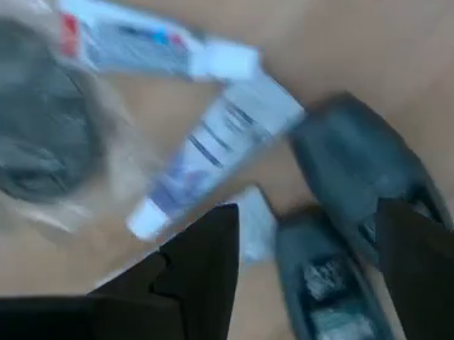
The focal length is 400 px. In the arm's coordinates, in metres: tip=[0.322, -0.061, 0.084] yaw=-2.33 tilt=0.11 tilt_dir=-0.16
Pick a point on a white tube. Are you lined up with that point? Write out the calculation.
White tube: at (255, 111)
Spot straight below the gripper: (302, 156)
Offset right in the picture: about -0.021 m
Offset up in the picture: about 0.013 m
Picture right, in the arm's axes = (cos(yaw), sin(yaw)) = (cos(-2.33), sin(-2.33)) = (-0.688, -0.725)
Picture up, in the arm's axes = (-sin(yaw), cos(yaw)) = (0.725, -0.688)
Move = offset right * picture right + offset up * picture up = -0.021 * (-0.688, -0.725) + 0.013 * (0.725, -0.688) = (0.024, 0.006) m
Target = tip + move = (0.322, -0.061) + (0.024, 0.006) = (0.346, -0.055) m
Distance to move = sqrt(0.024^2 + 0.006^2) = 0.025 m
Lined up (within 0.02 m)? 0.025 >= 0.02, so no
